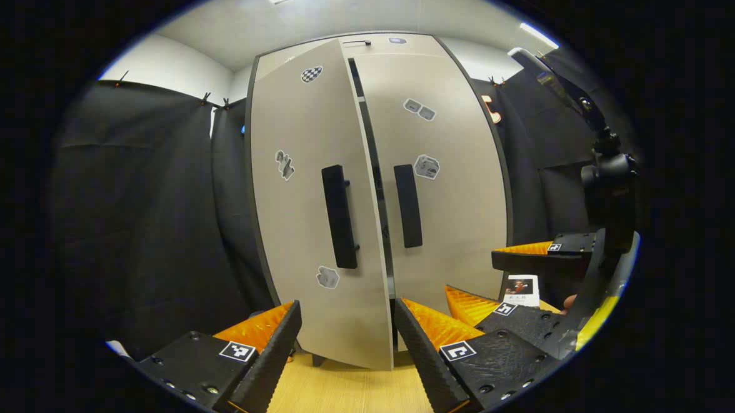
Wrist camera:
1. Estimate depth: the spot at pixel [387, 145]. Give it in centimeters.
37.0 centimeters
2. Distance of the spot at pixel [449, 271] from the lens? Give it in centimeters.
36.7 centimeters
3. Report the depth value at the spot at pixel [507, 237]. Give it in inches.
13.8 inches
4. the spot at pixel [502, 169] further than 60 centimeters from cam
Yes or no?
No
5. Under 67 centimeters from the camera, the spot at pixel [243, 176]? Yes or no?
No
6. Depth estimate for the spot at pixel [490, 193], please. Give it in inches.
13.9 inches
